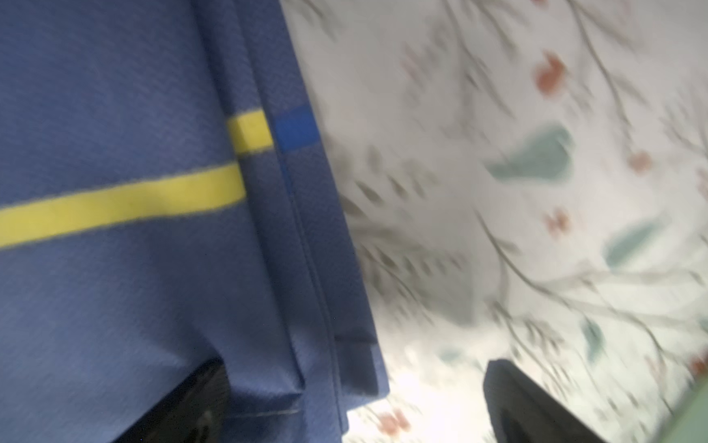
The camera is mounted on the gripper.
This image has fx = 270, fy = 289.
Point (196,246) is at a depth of 8.2 cm.
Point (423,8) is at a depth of 7.7 cm.
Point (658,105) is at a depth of 9.7 cm.
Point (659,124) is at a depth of 9.9 cm.
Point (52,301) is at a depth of 8.1 cm.
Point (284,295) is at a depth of 9.1 cm.
